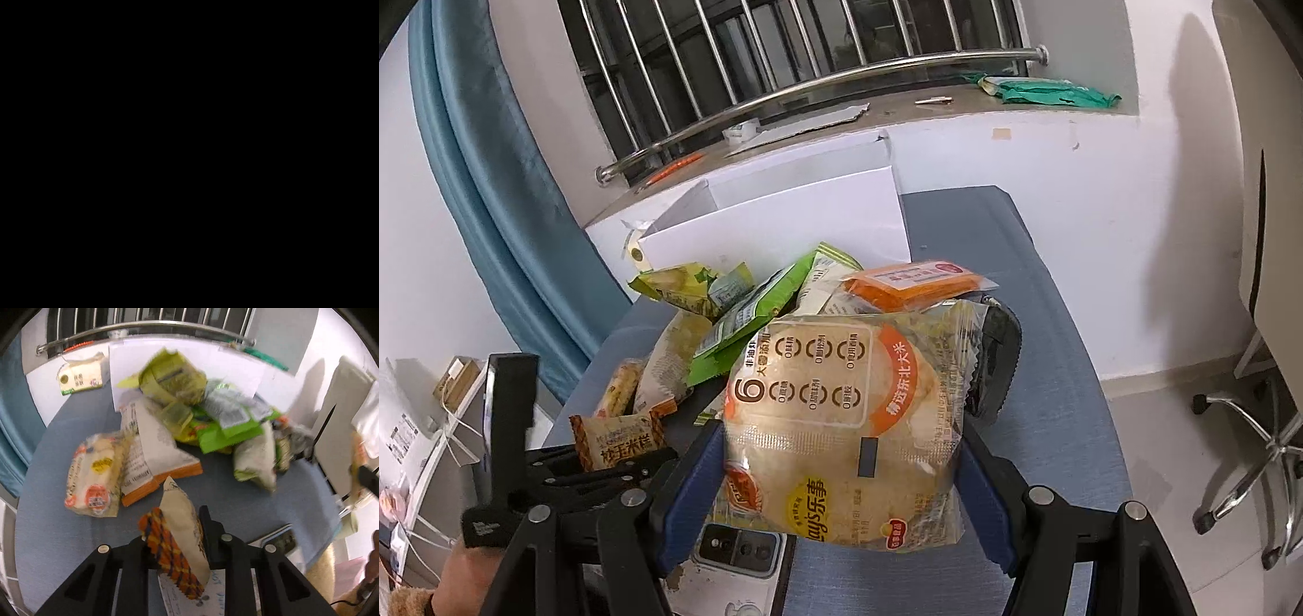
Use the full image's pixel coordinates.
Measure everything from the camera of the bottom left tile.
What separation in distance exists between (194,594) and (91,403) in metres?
0.327

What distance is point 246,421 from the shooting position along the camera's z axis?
0.430 ft

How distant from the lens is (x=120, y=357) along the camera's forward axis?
0.147 metres

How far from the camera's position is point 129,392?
20.5 centimetres

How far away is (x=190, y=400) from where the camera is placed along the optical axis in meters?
0.162

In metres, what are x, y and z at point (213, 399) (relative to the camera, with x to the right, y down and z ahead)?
(0.031, -0.085, 0.154)

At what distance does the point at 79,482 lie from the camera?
101 millimetres

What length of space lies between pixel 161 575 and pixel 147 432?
0.127 metres

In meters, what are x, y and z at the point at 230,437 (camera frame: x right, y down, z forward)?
(0.045, -0.036, 0.141)

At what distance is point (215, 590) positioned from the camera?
8.9 centimetres

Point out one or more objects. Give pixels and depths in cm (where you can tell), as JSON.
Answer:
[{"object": "blue bench", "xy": [59, 535]}, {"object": "orange-edged packet", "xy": [179, 535], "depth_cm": 6.8}]

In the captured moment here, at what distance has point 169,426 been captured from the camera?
0.516 ft

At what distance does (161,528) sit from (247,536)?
106 millimetres

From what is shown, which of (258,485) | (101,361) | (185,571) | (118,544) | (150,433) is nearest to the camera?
(185,571)

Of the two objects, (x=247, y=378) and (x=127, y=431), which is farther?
(x=247, y=378)

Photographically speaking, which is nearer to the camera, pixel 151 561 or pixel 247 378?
pixel 151 561

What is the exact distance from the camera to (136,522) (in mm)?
124

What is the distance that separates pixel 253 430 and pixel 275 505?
99 millimetres
